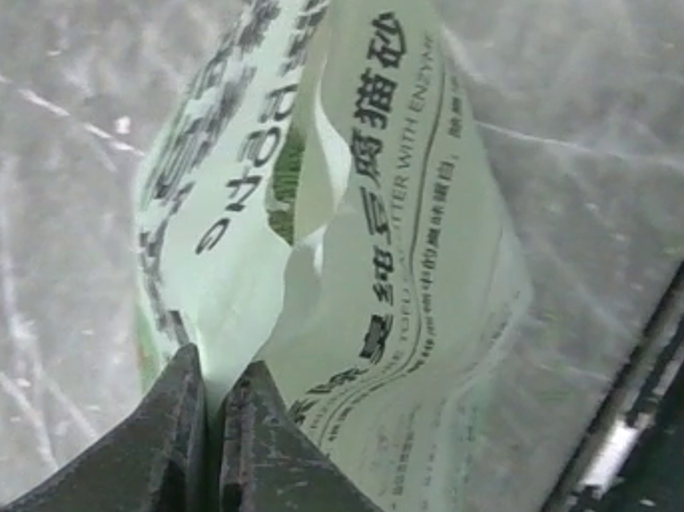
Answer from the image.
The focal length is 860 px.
Input: Which object lies further away from the lens, the point at (226, 285) or the point at (527, 443)?
Output: the point at (527, 443)
Input: What's the range from the camera to the point at (70, 106)?
Output: 42.9 centimetres
Input: The point at (126, 313) or the point at (591, 361), farther from camera?
Output: the point at (126, 313)
Input: How far back from the lens is the point at (461, 8)?
Output: 37.3 centimetres
Input: Could you estimate how far the point at (298, 204) is from the camera?
Output: 13.1 centimetres
